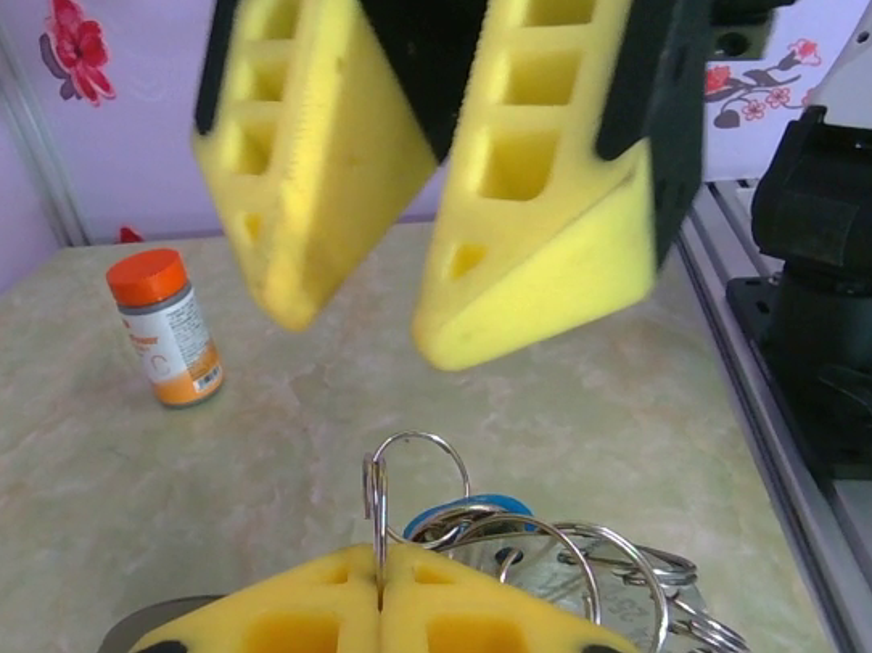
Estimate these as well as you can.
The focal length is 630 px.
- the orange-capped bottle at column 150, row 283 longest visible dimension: 116 millimeters.
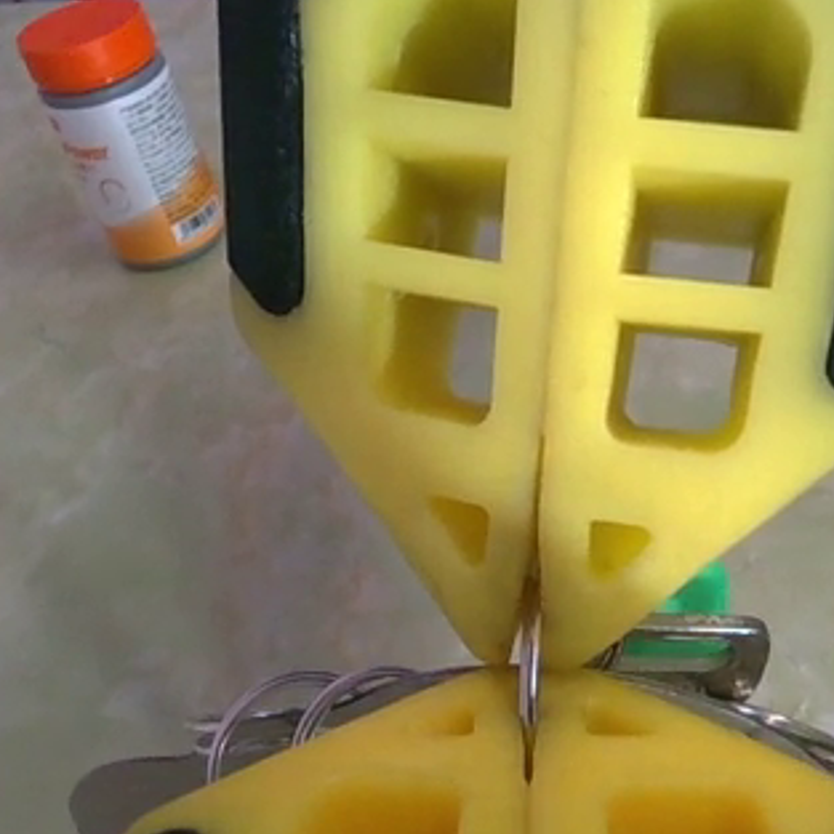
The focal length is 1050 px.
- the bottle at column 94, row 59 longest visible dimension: 116 millimeters.
